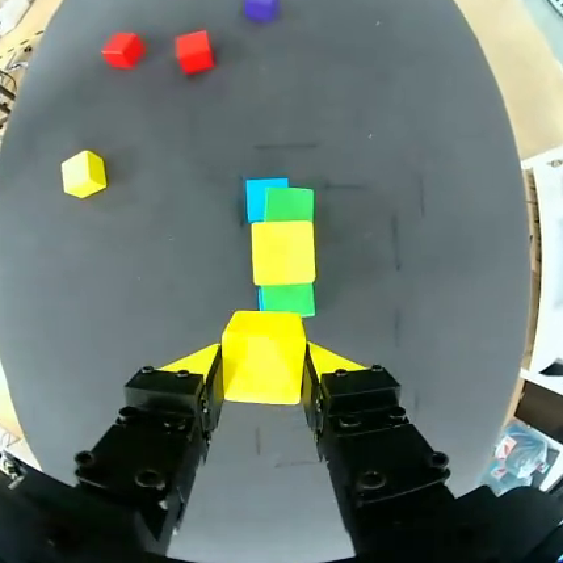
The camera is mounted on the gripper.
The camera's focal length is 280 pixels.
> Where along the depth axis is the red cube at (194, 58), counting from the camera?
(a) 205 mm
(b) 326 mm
(a)
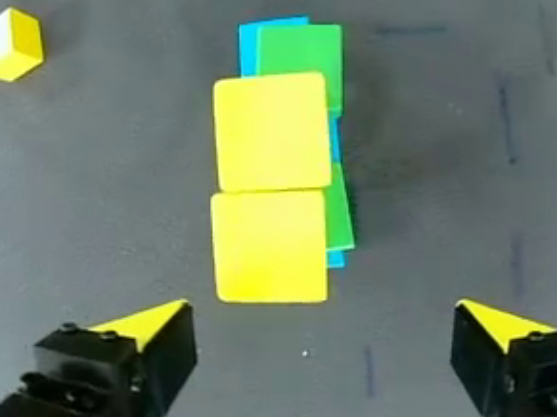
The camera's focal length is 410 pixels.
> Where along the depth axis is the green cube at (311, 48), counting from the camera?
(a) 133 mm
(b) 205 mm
(a)
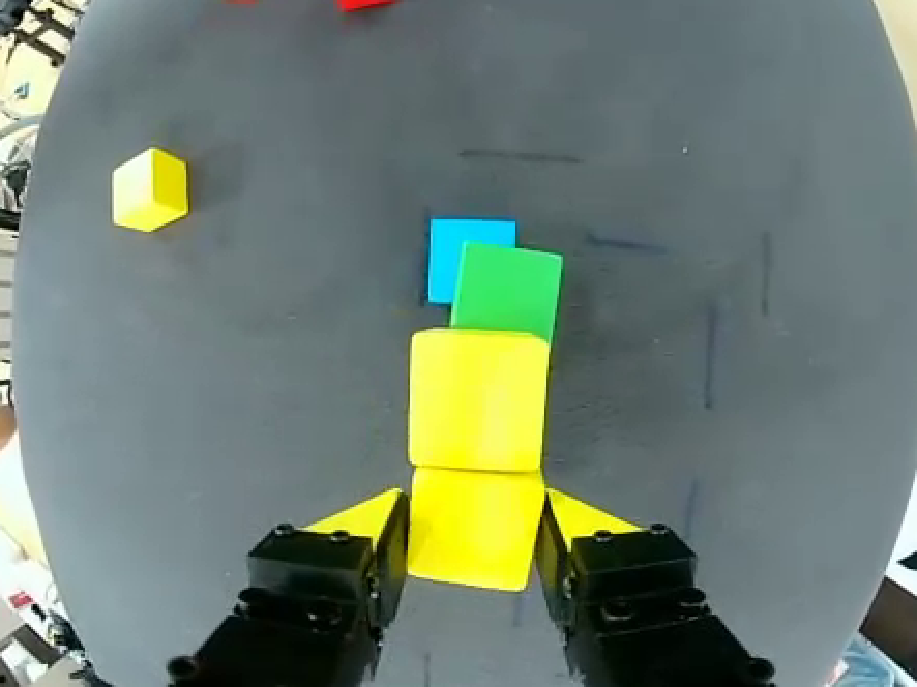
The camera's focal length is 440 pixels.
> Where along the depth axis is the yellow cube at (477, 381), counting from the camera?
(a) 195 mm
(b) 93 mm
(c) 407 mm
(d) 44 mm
(b)
